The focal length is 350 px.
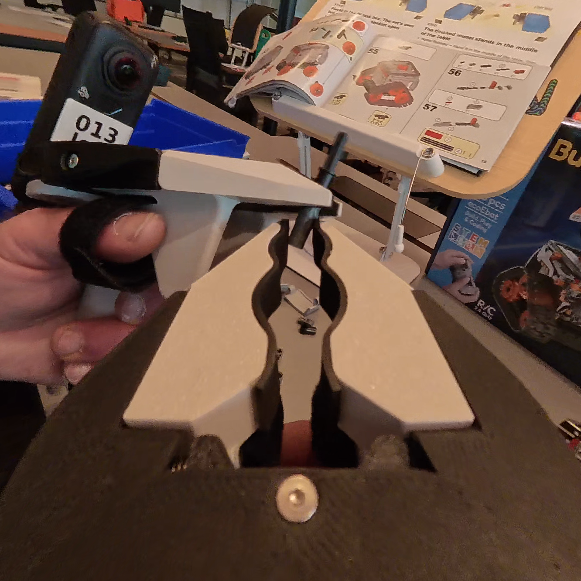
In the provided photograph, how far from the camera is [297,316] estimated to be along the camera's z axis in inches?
14.60

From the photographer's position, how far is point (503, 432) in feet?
0.209

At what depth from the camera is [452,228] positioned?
0.427 metres

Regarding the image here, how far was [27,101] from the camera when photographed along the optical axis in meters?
0.440

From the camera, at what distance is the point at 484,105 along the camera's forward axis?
312mm

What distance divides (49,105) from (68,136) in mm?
16

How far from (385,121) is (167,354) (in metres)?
0.340

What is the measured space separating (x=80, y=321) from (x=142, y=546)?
0.483 ft

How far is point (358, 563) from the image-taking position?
47 mm

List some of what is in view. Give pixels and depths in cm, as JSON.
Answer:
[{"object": "white stand", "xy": [358, 132], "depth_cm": 33.6}, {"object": "open instruction booklet", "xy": [404, 82], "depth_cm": 34.5}]

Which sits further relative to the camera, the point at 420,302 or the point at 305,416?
the point at 305,416

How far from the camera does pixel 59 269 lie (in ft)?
0.541

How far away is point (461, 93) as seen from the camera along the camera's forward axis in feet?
1.059

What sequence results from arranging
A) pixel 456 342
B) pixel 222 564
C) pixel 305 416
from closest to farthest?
pixel 222 564, pixel 456 342, pixel 305 416

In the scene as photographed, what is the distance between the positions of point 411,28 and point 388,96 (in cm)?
10.8

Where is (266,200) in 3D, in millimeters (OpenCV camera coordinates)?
(-9, -35, 129)

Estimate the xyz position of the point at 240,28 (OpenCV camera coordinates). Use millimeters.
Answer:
(-415, -2196, 2731)

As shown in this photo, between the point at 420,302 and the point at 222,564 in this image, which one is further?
the point at 420,302
